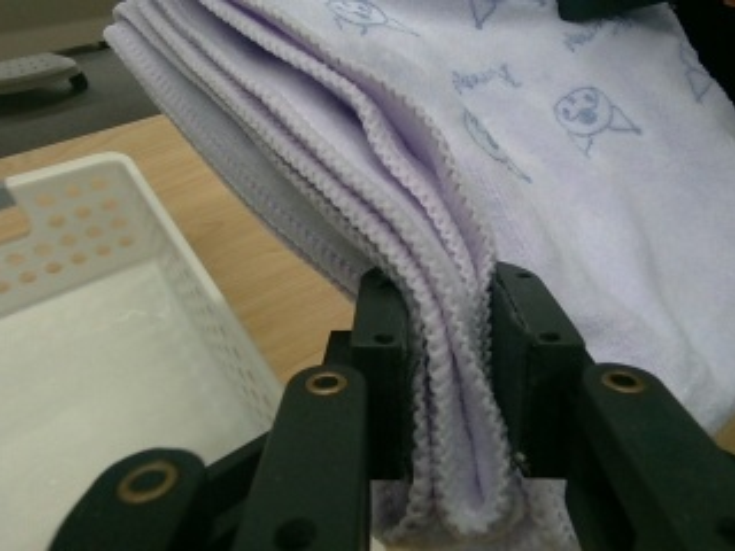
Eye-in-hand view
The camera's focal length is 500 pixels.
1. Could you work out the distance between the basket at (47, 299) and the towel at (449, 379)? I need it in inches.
13.3
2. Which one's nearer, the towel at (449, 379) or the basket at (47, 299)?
towel
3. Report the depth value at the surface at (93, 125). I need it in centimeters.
155.7
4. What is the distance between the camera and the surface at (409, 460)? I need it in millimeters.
83
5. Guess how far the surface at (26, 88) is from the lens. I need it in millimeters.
1593
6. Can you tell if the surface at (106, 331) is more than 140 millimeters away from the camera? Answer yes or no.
Yes
